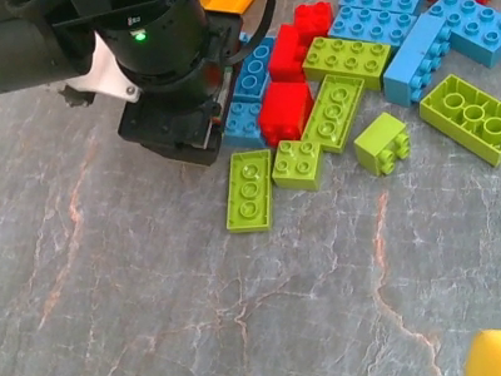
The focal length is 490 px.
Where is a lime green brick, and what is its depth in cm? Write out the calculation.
Location: (464, 112)
Endpoints: (460, 142), (490, 95)
Span in pixels = √((490 - 460)² + (142 - 95)²) = 56 px
True span ≈ 3.7 cm
Distance = focal length × true span / span in pixels = 490 × 3.7 / 56 = 32.4 cm
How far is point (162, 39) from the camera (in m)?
0.248
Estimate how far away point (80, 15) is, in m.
0.227
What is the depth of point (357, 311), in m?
0.317
